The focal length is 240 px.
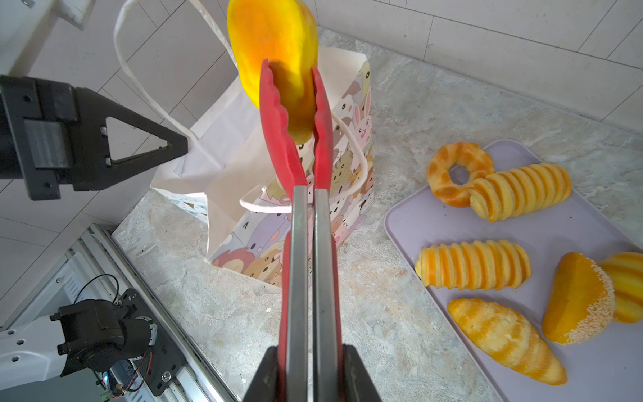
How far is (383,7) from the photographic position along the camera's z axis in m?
0.560

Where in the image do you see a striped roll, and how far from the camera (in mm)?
[520,192], 362 mm

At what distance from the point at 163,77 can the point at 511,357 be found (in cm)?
78.4

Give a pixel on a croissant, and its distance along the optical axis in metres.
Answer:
(505, 341), 0.301 metres

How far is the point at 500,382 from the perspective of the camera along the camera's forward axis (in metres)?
0.320

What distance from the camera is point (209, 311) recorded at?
1.412ft

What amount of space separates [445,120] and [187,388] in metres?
0.655

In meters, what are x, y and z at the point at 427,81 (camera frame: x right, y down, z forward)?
(0.220, -0.230, 0.540)

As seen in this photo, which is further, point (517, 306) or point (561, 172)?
point (561, 172)

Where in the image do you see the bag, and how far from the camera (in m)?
(221, 139), 0.254 m

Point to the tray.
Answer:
(614,382)

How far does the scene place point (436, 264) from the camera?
35.3 centimetres

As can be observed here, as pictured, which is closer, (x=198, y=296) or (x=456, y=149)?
(x=456, y=149)

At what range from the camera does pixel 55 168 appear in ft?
0.513

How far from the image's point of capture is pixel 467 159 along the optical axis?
1.375 ft

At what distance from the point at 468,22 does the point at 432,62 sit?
96mm

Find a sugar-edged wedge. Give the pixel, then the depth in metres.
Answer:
(576, 299), 0.299 metres

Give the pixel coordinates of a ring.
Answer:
(458, 172)

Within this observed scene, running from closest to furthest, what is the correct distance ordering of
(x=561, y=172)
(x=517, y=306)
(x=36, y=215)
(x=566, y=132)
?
1. (x=517, y=306)
2. (x=561, y=172)
3. (x=566, y=132)
4. (x=36, y=215)

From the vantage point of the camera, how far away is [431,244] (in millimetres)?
405

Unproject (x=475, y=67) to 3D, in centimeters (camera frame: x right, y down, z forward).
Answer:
(30.8, -24.7, 52.7)

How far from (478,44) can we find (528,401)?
55.1 cm

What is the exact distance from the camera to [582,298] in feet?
0.976
